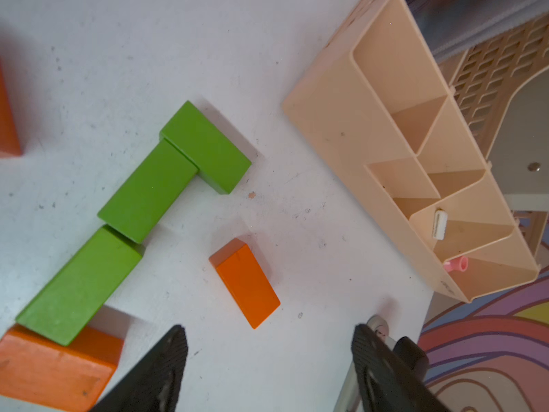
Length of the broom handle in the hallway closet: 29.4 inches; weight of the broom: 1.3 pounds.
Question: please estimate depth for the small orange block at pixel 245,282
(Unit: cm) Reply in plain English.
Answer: 18.1 centimeters from the camera.

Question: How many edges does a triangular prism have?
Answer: Nine edges

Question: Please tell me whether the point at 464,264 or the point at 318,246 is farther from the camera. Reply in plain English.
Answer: I think the point at 464,264.

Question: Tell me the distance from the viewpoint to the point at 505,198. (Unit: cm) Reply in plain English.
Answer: I'd estimate 22.4 centimeters.

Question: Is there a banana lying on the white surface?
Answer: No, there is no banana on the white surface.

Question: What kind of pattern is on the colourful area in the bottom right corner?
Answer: It has curved, rainbow-like bands in several colours.

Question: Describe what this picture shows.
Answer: A robot's or hand-held gripper's dark fingers are above a white surface with green and orange blocks, next to a beige compartmented organizer and a colourful patterned area.

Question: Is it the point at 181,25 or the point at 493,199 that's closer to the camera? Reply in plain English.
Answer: The point at 181,25 is nearer the lens.

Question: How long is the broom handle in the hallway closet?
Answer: The broom handle is 29.4 inches long.

